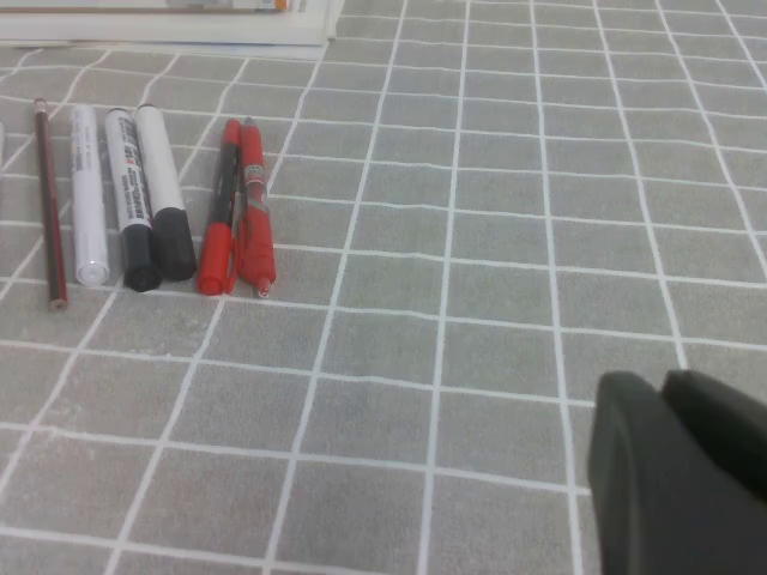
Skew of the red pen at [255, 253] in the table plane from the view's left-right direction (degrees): 80°
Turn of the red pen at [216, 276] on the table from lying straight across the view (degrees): 86°
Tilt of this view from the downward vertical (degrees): 48°
